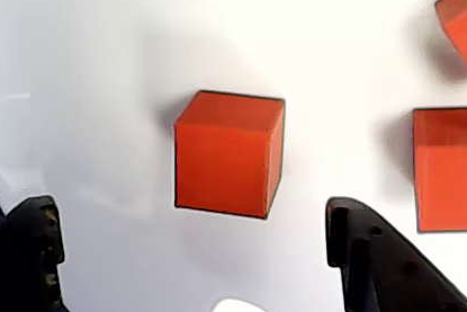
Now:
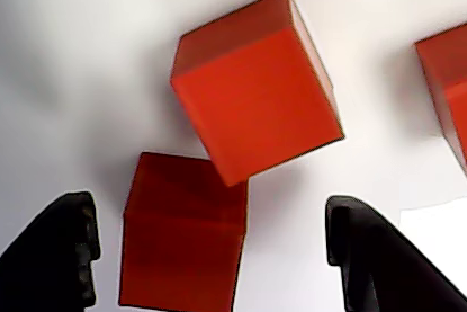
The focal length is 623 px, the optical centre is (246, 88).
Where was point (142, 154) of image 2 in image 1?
[414, 110]
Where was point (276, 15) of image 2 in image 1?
out of view
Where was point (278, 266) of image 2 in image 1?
out of view
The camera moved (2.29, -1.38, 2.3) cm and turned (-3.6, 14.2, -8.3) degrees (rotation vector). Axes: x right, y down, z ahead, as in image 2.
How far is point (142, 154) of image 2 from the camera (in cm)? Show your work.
Match in image 1: (414, 110)
Lens distortion: too large to triangulate
Depth ≈ 11.6 cm
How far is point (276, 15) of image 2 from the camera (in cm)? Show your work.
Match in image 1: out of view, so can't triangulate
Depth ≈ 9.5 cm
